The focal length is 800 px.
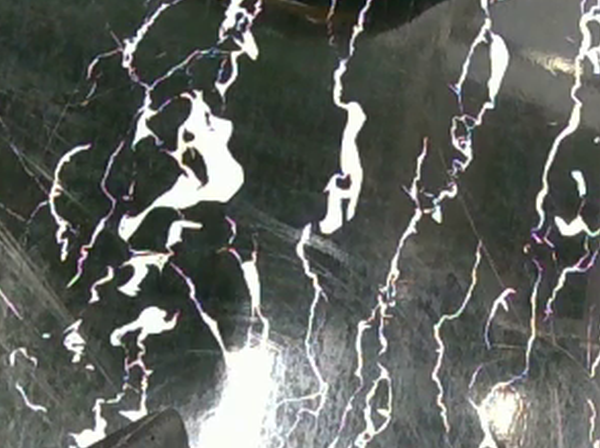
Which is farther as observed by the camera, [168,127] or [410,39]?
[410,39]

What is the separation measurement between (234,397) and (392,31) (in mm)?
157

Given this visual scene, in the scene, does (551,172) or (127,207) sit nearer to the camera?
(127,207)

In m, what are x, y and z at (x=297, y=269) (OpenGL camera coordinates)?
(0.000, -0.018, -0.312)

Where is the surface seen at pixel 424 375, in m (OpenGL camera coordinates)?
(0.051, -0.063, -0.324)

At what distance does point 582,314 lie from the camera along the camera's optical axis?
34.7cm

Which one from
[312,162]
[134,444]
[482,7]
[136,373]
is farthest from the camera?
[482,7]

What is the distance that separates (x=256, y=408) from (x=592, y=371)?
0.156 m

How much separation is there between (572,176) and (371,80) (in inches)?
4.01

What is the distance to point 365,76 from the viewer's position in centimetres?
32.5

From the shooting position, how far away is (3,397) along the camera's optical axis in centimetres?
28.1

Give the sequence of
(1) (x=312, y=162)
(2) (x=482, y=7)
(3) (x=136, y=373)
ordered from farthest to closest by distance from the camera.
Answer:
1. (2) (x=482, y=7)
2. (1) (x=312, y=162)
3. (3) (x=136, y=373)

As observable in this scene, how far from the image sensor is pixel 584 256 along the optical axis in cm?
34.9

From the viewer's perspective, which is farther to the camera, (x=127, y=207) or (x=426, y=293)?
(x=426, y=293)

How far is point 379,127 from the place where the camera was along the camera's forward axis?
0.325 meters

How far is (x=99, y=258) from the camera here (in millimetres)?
293

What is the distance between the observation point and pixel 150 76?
302 millimetres

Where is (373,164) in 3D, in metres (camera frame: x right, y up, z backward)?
(0.030, 0.023, -0.324)

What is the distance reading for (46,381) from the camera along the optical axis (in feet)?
0.936

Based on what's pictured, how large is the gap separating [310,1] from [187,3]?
46 millimetres

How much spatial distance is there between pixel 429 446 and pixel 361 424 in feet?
0.106

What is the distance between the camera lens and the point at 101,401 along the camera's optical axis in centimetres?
28.9

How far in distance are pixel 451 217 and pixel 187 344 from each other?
4.67 inches
